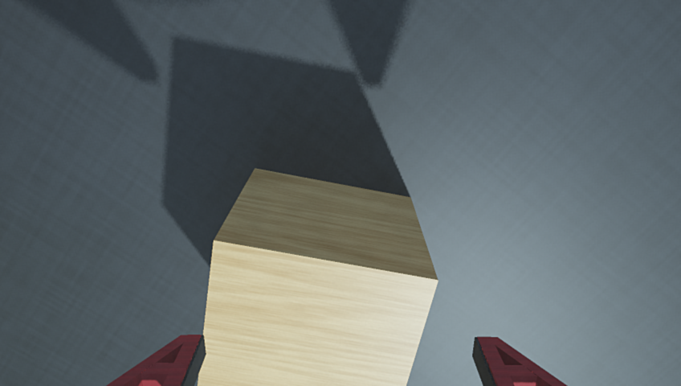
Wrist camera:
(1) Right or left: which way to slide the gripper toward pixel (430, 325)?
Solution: Hmm, right.
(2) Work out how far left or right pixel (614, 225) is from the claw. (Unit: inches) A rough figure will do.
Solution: 4in right to line up with pixel (614, 225).
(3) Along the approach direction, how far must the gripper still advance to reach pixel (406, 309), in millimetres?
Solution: Close to 13mm.
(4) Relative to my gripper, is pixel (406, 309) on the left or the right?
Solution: Confirmed: right.
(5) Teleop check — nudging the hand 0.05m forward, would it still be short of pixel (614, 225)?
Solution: Yes
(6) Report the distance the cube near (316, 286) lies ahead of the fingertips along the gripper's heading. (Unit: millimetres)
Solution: It's 13mm.
